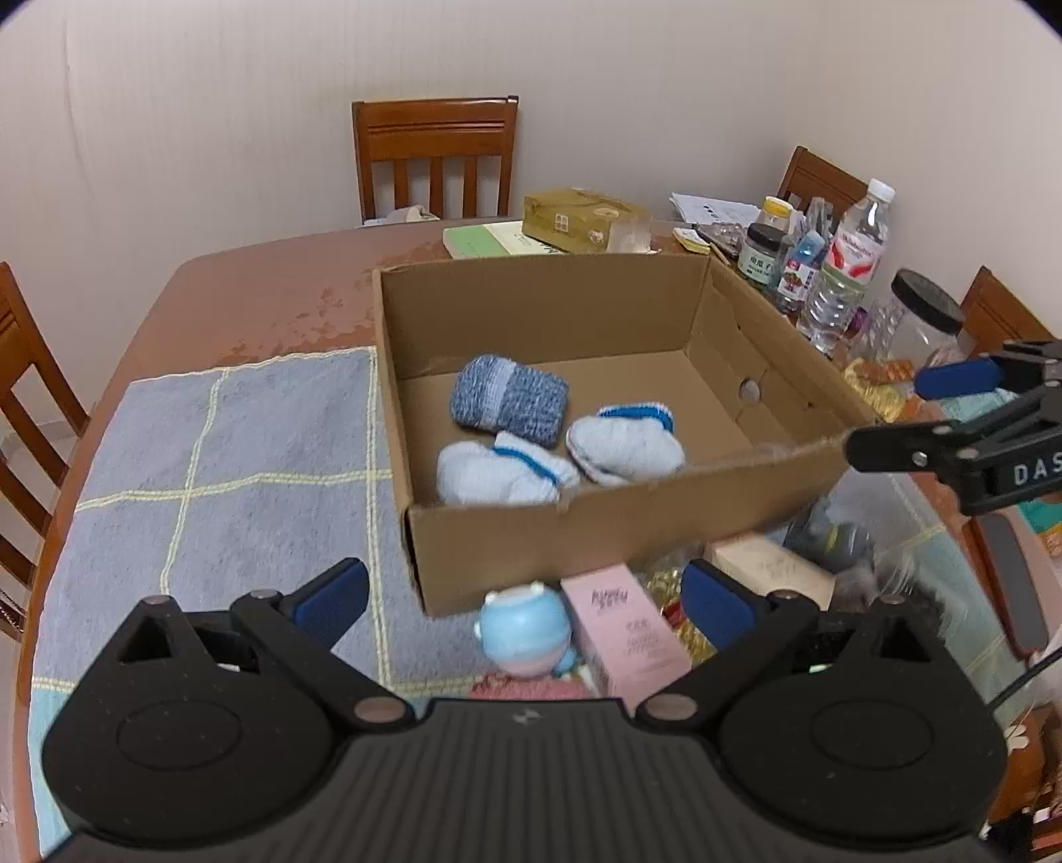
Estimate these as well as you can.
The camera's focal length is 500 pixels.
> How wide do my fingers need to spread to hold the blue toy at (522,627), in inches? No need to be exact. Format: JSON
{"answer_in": 2}
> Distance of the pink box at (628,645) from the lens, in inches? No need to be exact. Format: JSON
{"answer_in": 8}
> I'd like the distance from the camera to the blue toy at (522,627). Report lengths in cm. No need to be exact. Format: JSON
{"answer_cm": 22}
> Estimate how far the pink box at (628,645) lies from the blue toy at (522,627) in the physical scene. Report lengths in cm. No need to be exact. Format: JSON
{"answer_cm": 5}
